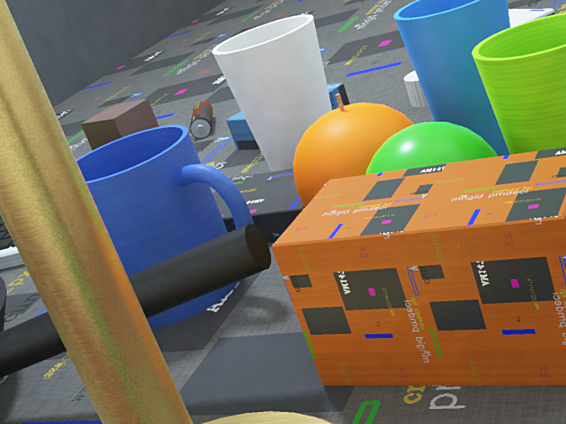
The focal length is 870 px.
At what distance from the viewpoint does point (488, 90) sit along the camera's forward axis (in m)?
0.435

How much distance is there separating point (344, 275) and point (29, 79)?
0.160 m

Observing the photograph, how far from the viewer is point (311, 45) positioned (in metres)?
0.620

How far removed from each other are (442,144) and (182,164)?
147 millimetres

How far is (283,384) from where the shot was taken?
404 mm

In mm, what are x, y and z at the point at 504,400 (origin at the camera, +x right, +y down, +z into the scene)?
(86, 73, 342)

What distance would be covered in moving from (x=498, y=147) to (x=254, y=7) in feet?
3.621

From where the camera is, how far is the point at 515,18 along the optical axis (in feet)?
2.156

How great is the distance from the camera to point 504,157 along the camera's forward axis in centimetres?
36.9

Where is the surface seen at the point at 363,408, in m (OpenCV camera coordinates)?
(0.034, 0.082, 0.367)

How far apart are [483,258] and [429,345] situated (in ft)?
0.162

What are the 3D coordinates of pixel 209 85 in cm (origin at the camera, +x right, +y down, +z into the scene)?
(-9.1, -15.7, 108.1)

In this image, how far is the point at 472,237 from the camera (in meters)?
0.323

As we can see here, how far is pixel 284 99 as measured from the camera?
62.0 cm

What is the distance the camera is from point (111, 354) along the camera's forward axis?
10.54 inches

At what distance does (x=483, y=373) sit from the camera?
1.147 feet
